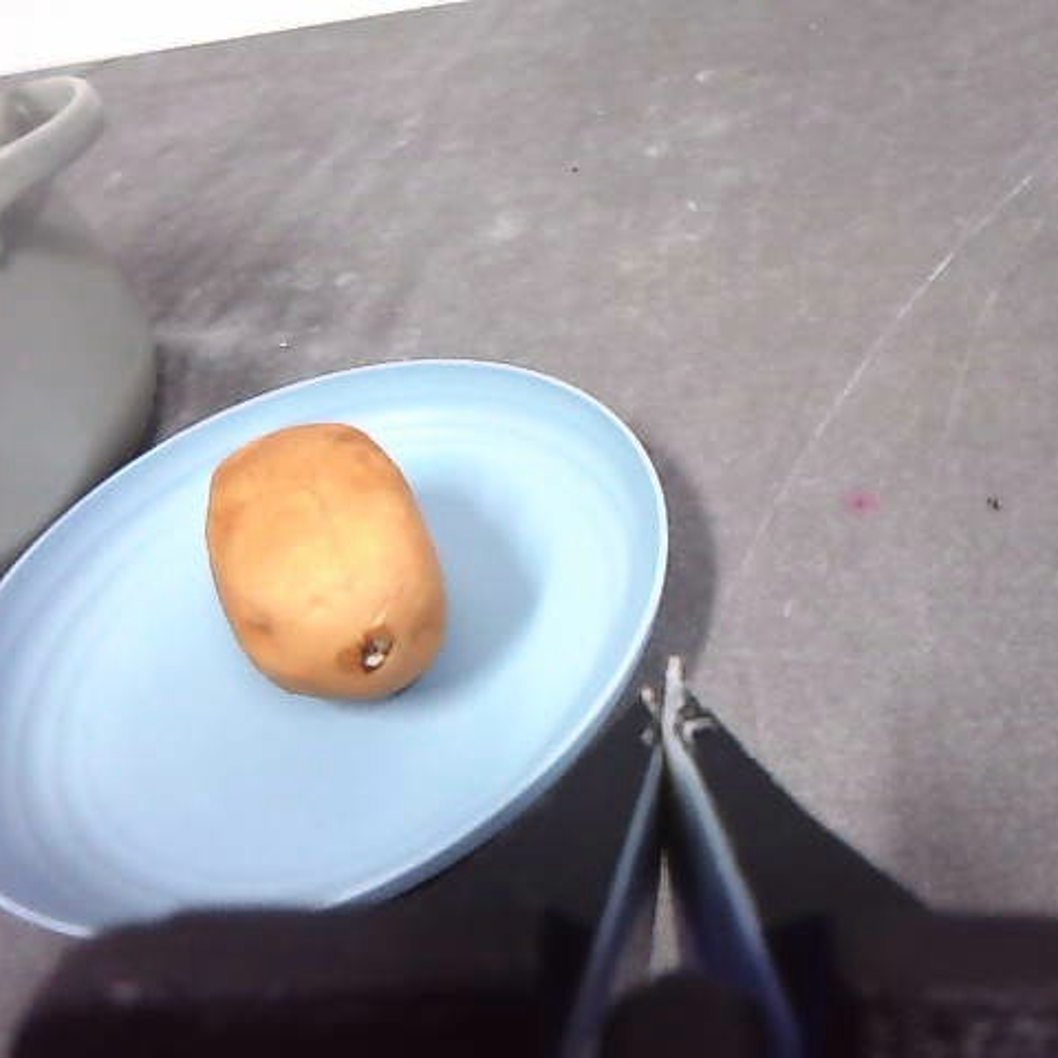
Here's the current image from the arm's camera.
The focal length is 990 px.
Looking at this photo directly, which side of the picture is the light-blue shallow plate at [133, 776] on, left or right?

Left.

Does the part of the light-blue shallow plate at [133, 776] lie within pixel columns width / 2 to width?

No.

